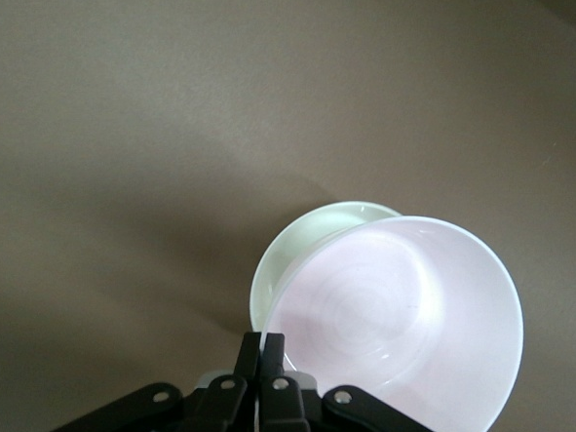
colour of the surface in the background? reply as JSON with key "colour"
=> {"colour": "brown"}
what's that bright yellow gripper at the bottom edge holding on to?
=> The gripper is black, not yellow, and its fingers are at the rim of a pale pinkish-white container.
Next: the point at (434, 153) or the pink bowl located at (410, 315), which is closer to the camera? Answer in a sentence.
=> The pink bowl located at (410, 315) is nearer the lens.
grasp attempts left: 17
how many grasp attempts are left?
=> 17 grasp attempts
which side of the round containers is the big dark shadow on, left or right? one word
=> Left
